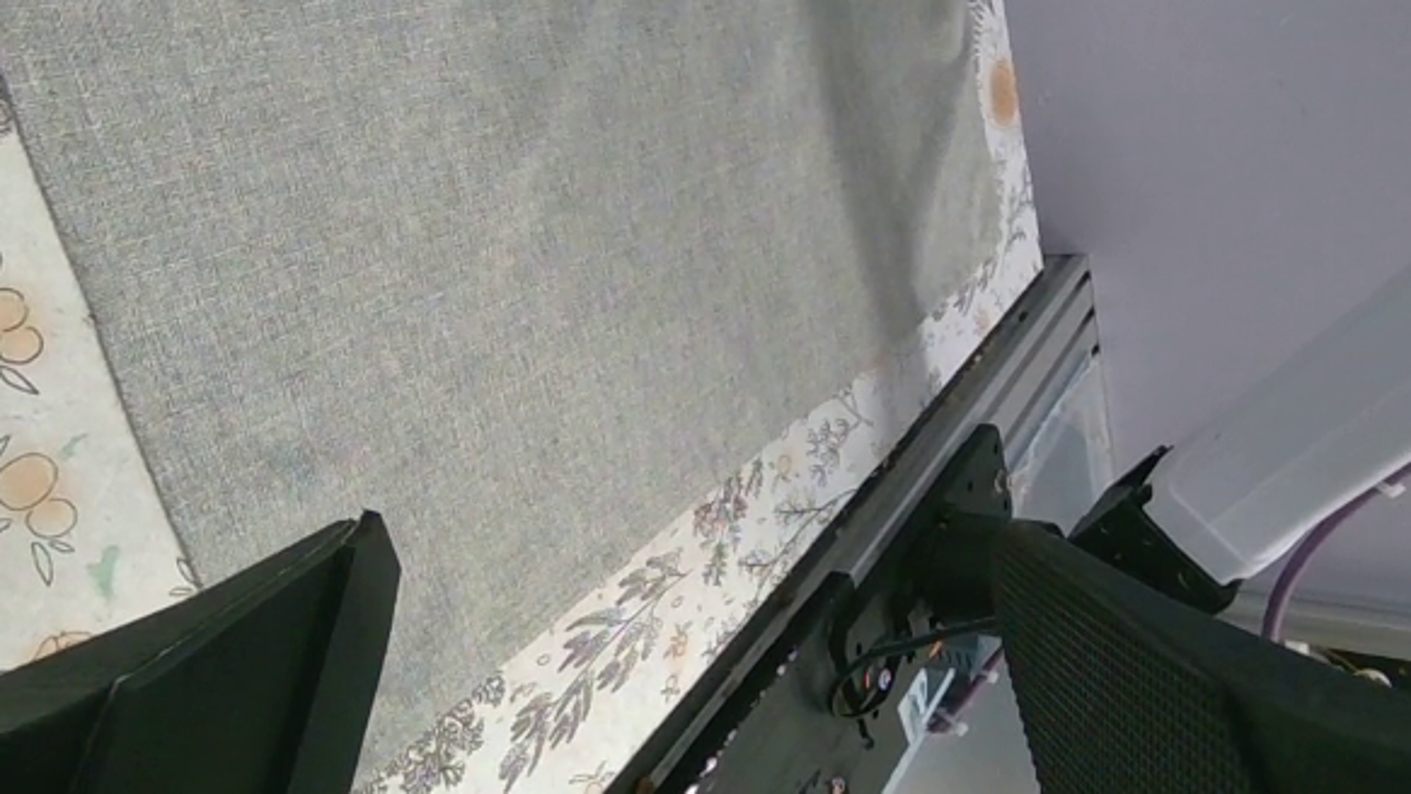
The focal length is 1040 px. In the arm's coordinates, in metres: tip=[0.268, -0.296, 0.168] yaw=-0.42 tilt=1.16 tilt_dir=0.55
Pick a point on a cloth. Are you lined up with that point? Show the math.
Cloth: at (499, 112)
Spot straight below the gripper: (164, 474)
Offset right in the picture ≈ 0.101 m
Offset up in the picture ≈ 0.105 m
Picture right, in the arm's axes = (cos(yaw), sin(yaw)) = (cos(-0.42), sin(-0.42)) = (0.913, -0.408)
Picture up, in the arm's axes = (-sin(yaw), cos(yaw)) = (0.408, 0.913)
Move = offset right × picture right + offset up × picture up = 0.101 × (0.913, -0.408) + 0.105 × (0.408, 0.913) = (0.135, 0.055) m
New position = tip + move = (0.268, -0.296) + (0.135, 0.055) = (0.403, -0.241) m
Distance to move = √(0.135² + 0.055²) = 0.146 m
Lined up (within 0.02 m)? 0.146 ≥ 0.02, so no
